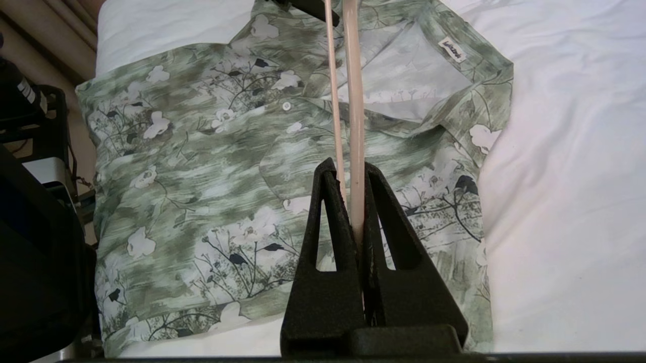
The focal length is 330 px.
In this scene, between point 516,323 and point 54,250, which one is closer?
point 516,323

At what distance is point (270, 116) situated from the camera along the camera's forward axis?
452 millimetres

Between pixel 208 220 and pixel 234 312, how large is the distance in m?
0.117

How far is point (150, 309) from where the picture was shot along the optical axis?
35.5 centimetres

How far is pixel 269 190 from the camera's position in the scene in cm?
39.7

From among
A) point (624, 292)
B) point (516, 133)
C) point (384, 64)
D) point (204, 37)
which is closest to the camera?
point (624, 292)

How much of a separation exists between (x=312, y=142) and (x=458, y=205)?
0.197 m

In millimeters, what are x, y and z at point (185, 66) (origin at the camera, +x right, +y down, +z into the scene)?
(-239, -203, 558)

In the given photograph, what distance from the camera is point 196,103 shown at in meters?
0.513

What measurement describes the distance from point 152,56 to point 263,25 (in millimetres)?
220

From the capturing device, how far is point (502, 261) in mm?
304

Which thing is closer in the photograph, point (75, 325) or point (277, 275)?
point (277, 275)

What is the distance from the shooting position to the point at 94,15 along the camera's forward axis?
4.436ft

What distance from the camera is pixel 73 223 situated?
1.590ft

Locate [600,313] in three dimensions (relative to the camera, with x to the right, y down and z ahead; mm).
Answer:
(232, 109, 271)

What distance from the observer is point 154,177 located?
0.436 metres

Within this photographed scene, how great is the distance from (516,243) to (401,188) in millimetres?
122
